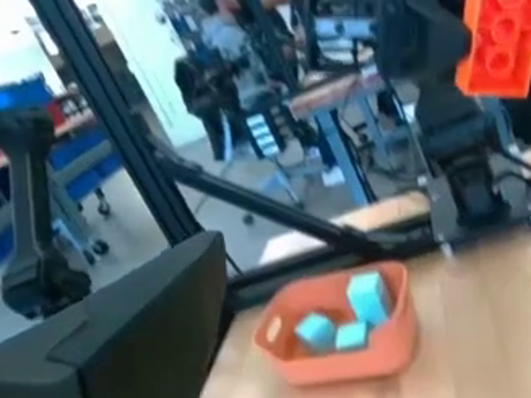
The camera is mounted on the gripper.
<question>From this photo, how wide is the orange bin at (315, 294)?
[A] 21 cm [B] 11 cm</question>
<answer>B</answer>
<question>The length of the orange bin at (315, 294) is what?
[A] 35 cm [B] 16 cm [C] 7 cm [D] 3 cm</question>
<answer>B</answer>
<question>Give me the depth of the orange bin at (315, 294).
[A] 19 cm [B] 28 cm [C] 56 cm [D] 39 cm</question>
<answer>C</answer>
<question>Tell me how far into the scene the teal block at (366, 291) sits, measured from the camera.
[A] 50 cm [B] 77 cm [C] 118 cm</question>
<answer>A</answer>
